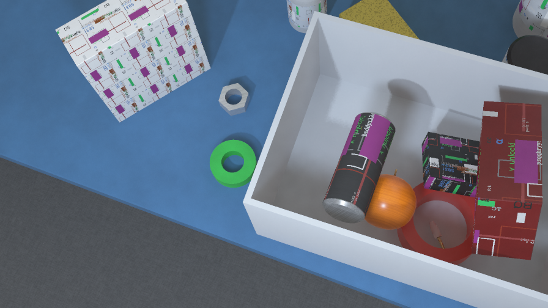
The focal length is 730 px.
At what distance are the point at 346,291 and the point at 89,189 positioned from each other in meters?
0.860

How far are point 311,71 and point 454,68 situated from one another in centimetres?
18.9

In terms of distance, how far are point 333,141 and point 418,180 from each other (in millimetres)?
130

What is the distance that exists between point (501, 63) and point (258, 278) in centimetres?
103.4

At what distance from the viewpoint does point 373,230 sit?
989 mm

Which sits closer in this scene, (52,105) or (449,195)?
(449,195)

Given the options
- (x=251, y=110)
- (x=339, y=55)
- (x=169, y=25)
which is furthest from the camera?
(x=251, y=110)

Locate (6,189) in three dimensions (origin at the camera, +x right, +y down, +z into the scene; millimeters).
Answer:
(-691, 91, 1893)

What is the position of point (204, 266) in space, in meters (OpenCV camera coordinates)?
(-0.170, 0.274, 1.790)

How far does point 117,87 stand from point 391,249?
428mm

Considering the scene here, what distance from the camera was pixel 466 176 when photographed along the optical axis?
0.923m

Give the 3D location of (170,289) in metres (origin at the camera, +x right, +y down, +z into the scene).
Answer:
(-0.250, 0.329, 1.778)

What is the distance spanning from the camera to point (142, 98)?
104.7cm

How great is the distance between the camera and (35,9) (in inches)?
44.99

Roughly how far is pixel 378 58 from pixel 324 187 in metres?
0.192

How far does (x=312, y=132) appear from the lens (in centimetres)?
104.1

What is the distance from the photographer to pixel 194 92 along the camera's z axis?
42.41 inches

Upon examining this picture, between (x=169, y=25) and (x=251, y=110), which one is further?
(x=251, y=110)

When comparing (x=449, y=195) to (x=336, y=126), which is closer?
(x=449, y=195)

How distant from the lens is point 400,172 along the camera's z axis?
1013mm

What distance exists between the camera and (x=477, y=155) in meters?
0.949

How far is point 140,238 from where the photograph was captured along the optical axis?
1.824m

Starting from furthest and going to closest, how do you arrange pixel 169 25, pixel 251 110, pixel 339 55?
pixel 251 110 → pixel 339 55 → pixel 169 25
